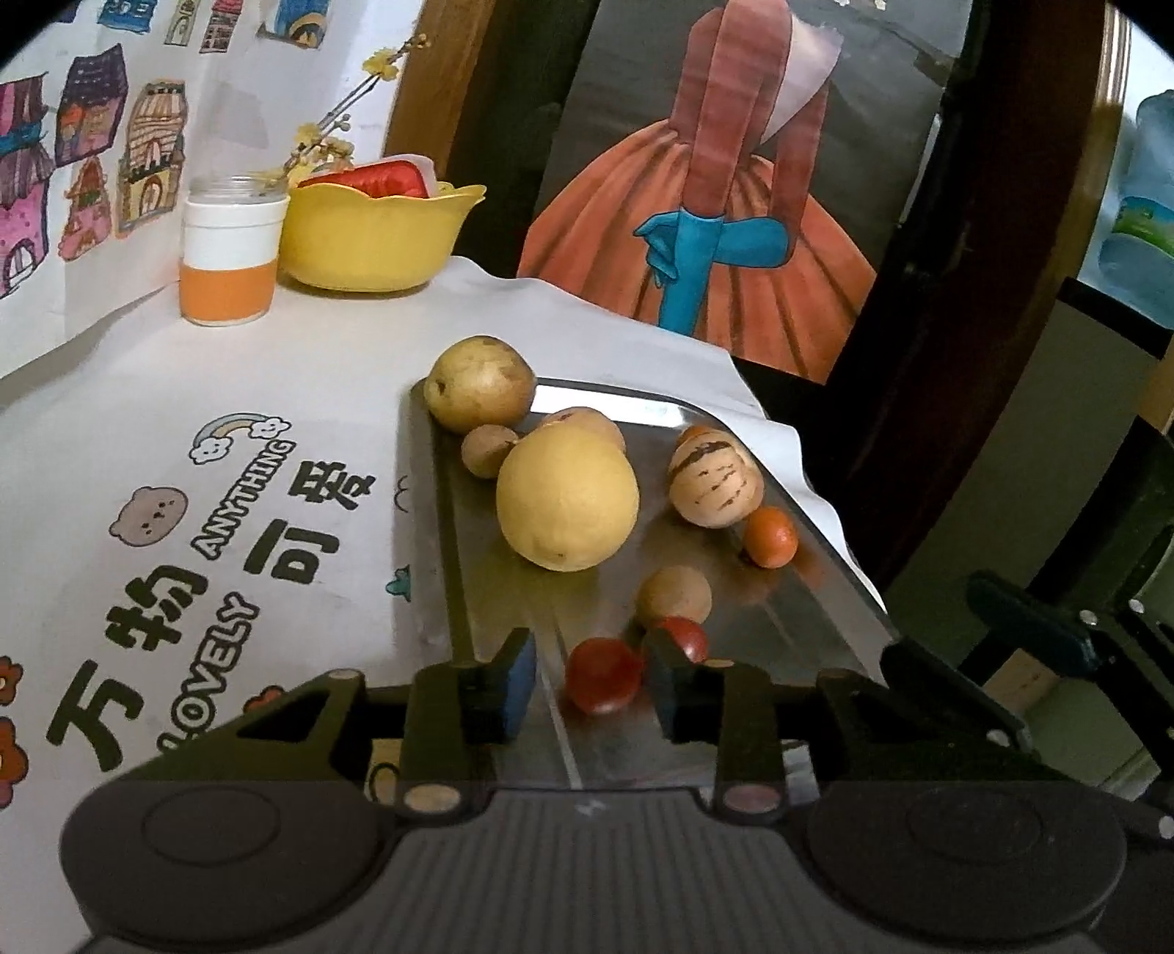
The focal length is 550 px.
**Scanning sideways across the image, starting from which edge, left or right, would the shiny metal tray near x=797, y=621 turn up sooner?**
right

**Counting objects from the left edge of the photo, would the orange-and-white jar near x=234, y=216 be counted before the smooth red tomato near x=605, y=671?**
yes

**If you slide a sheet of paper up over the printed photo from its bottom edge, which of the smooth red tomato near x=605, y=671 or the orange-and-white jar near x=234, y=216 gets hidden first?**
the smooth red tomato

**If this photo were flipped left to right, would the orange-and-white jar near x=234, y=216 appear to the left or right of the smooth red tomato near x=605, y=671?**
right

**Scanning the photo from top to bottom, which of the orange-and-white jar near x=234, y=216 or the smooth red tomato near x=605, y=671 would you reach last?**
the smooth red tomato

